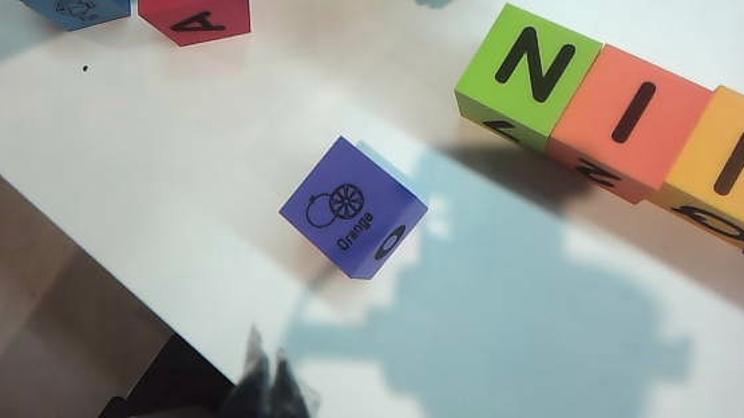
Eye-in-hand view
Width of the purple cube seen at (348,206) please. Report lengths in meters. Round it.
0.06 meters
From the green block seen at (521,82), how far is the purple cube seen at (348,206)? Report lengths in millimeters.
106 millimeters
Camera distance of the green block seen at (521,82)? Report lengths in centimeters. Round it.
30 centimeters
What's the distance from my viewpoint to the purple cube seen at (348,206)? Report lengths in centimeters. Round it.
31 centimeters
